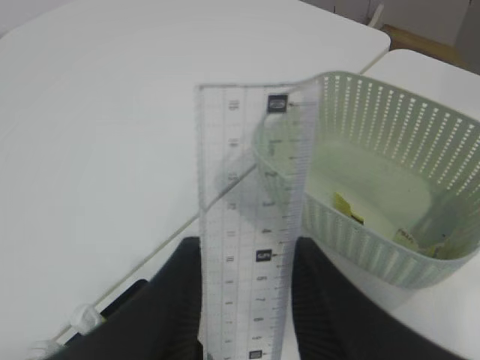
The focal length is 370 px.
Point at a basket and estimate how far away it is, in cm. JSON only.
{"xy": [397, 154], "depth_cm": 40.5}
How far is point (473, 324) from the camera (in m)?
0.31
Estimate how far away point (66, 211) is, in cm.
43.3
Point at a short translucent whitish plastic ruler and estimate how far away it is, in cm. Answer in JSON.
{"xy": [249, 238], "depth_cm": 11.3}
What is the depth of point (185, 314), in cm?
7.6
